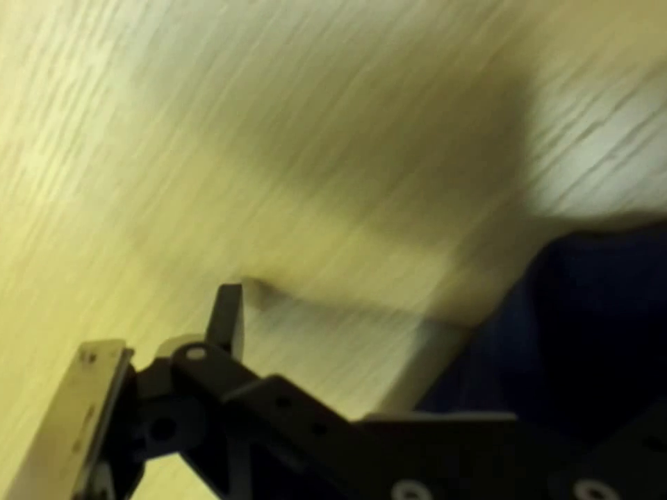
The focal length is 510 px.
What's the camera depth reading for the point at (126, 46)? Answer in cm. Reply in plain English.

The point at (126, 46) lies at roughly 14.6 centimetres from the camera.

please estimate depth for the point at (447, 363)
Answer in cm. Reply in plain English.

The point at (447, 363) lies at roughly 16.4 centimetres from the camera.

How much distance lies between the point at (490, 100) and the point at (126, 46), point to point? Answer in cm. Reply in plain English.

Going straight from the point at (490, 100) to the point at (126, 46) covers 10.4 centimetres.

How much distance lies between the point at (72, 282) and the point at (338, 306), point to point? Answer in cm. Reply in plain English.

A straight line from the point at (72, 282) to the point at (338, 306) would be 10.1 centimetres long.

